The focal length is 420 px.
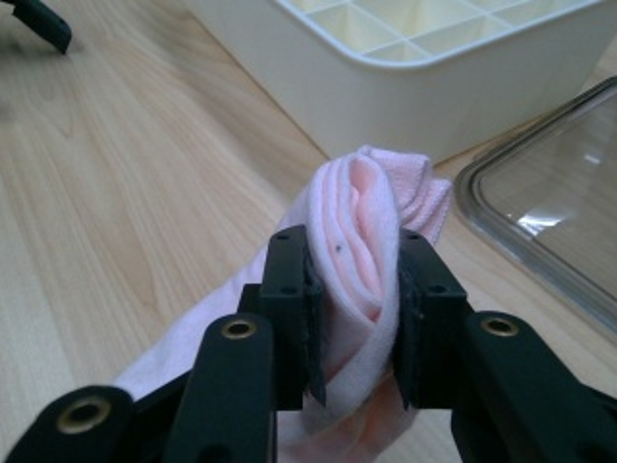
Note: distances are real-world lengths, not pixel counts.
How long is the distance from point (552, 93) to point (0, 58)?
39.1cm

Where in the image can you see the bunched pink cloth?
[369, 226]

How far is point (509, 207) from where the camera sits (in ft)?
0.715

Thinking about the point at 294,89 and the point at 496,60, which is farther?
the point at 294,89

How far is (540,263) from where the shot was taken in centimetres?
19.6

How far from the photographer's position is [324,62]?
189mm

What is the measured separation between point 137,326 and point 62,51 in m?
0.255

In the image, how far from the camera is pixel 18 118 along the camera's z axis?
0.893ft

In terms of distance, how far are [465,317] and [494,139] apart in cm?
21.1

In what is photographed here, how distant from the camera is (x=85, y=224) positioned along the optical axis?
21.6 cm

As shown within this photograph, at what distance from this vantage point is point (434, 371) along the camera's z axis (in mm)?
74

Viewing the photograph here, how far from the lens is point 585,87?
0.942ft

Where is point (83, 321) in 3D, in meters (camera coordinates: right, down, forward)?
(-0.098, 0.039, 0.182)

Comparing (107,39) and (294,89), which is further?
(107,39)

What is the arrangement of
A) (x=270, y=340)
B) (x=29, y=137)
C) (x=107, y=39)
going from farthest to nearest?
(x=107, y=39), (x=29, y=137), (x=270, y=340)

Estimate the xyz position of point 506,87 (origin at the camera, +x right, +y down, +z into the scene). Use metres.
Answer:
(0.101, -0.073, 0.212)

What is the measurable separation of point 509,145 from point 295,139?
0.127 m

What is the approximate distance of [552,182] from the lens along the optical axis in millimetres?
230
